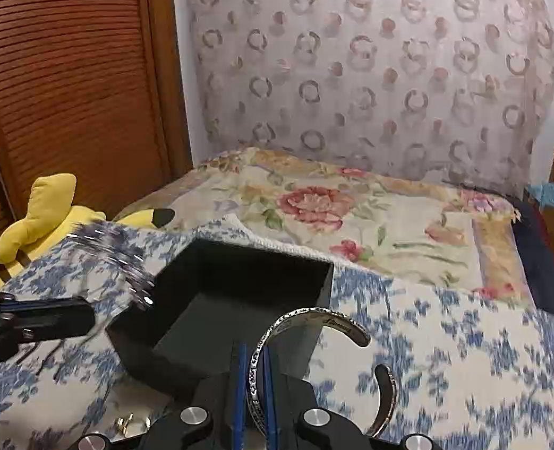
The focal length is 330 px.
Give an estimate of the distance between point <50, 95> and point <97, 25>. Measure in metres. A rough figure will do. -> 0.32 metres
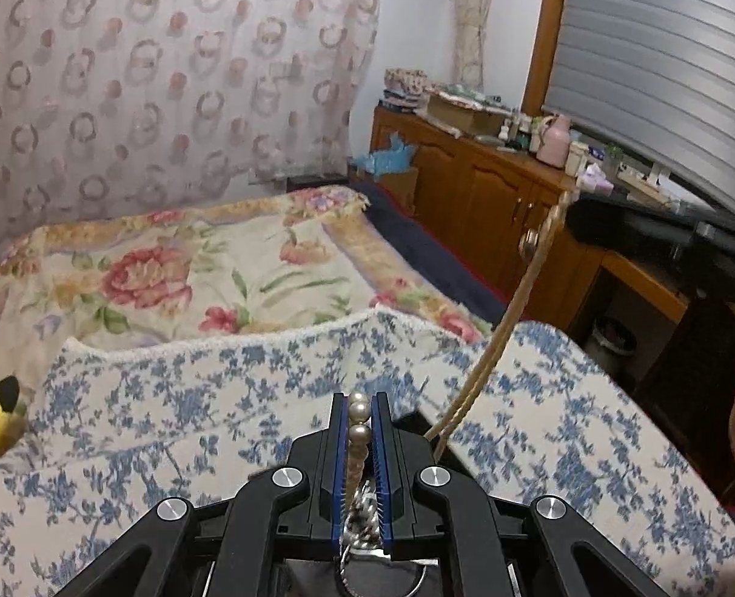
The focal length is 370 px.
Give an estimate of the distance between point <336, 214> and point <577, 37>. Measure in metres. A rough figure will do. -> 1.54 metres
